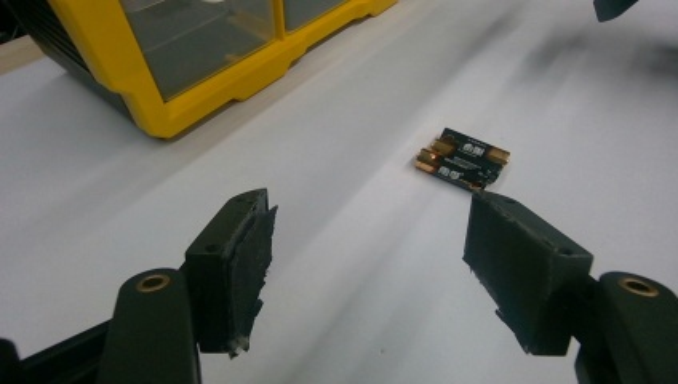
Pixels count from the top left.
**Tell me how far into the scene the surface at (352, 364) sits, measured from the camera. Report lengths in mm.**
Approximately 173 millimeters.

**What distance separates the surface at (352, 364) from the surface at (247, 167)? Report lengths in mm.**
Approximately 145 millimeters.

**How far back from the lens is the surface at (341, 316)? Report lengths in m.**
Approximately 0.187 meters.

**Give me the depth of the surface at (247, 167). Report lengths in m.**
Approximately 0.245 meters.

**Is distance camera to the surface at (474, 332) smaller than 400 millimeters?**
Yes.

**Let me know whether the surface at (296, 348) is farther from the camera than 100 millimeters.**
Yes.

